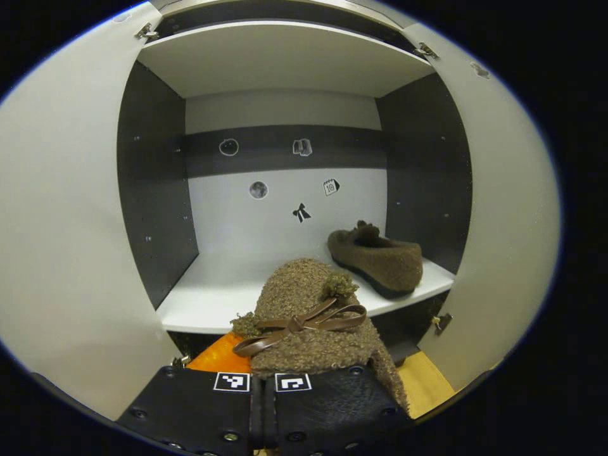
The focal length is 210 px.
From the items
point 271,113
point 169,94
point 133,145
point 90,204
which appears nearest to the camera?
point 90,204

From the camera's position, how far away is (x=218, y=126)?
0.383 meters

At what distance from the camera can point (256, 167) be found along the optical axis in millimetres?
433

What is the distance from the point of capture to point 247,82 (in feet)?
1.110

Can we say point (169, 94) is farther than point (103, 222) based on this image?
Yes

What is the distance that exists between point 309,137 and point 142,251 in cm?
43.4

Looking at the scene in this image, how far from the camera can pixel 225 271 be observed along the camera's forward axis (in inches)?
14.51

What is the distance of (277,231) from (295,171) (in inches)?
6.65

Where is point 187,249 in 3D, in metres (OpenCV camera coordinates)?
(-0.246, 0.052, 0.377)

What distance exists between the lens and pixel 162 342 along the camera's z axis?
19.1 cm

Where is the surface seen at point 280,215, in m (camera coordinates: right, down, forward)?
(-0.054, -0.035, 0.478)

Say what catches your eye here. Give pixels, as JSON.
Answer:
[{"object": "bow", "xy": [308, 316]}]

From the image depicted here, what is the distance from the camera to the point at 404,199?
0.456 meters

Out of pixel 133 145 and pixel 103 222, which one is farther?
pixel 133 145

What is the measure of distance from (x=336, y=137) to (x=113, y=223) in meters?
0.491

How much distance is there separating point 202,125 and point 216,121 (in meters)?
0.033

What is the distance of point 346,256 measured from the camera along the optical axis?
357 mm

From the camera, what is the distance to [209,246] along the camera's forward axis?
18.00 inches
